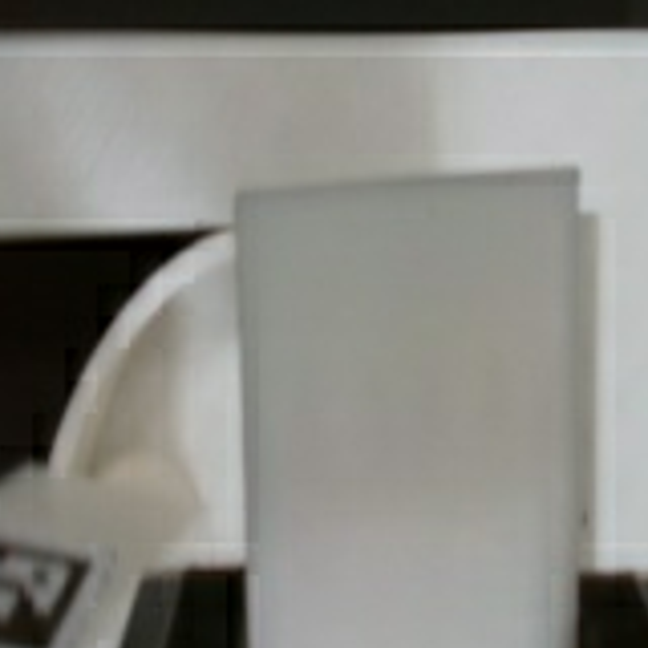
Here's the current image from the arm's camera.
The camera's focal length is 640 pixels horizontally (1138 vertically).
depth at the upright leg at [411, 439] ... 7.3 centimeters
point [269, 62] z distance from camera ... 12.3 centimeters
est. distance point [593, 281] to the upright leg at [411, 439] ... 7.4 centimeters
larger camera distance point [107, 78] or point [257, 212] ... point [107, 78]
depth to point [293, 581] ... 7.5 centimeters
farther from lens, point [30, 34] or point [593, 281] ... point [30, 34]
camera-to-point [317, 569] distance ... 7.4 centimeters
